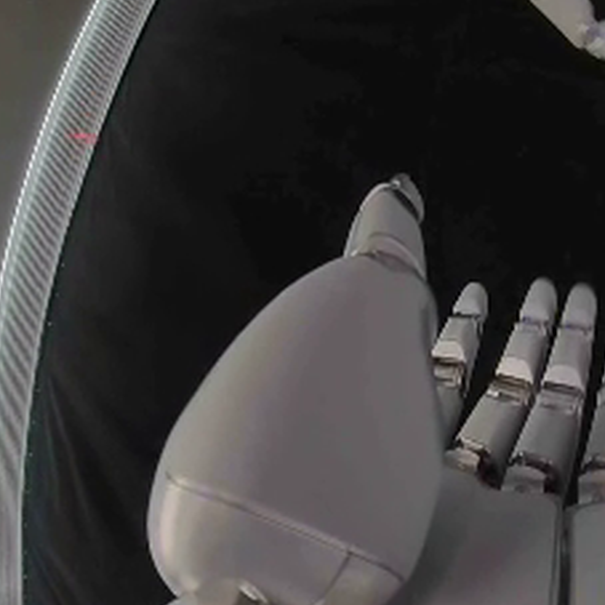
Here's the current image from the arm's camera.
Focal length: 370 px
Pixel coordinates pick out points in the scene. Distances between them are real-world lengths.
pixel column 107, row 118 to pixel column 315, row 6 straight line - 82.2 centimetres.
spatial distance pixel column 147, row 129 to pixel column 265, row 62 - 42.6 centimetres.
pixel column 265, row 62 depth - 83.0 centimetres.
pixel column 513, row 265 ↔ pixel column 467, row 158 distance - 17.4 centimetres.
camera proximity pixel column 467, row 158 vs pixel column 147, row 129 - Pixel column 467, row 158.
